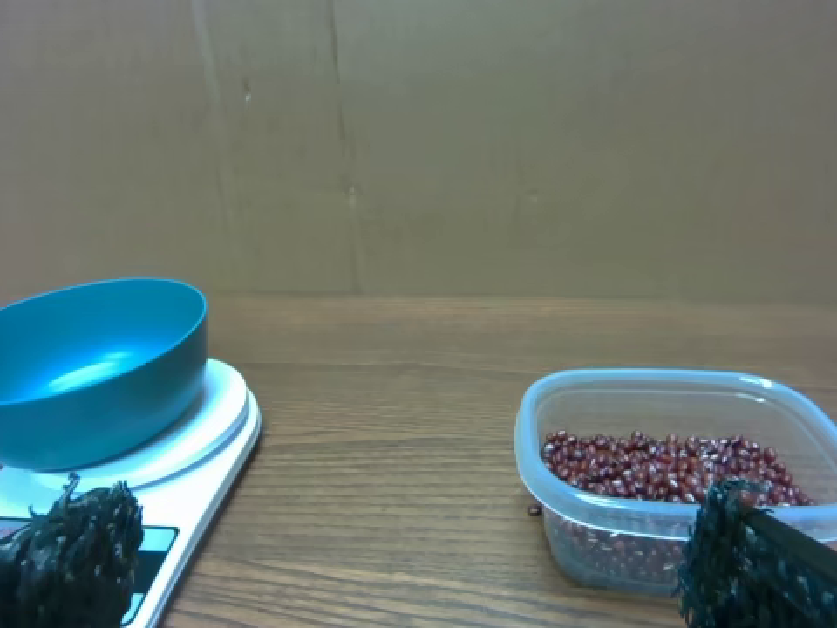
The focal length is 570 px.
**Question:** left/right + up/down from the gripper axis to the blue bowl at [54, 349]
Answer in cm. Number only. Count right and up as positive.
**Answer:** -27.5, -12.9

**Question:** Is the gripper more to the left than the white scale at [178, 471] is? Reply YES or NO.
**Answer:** NO.

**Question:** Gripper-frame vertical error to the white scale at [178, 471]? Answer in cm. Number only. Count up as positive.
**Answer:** -16.3

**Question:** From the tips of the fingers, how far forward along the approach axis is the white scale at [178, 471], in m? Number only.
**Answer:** 0.202

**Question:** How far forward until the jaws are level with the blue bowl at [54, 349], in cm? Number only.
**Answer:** 29.6

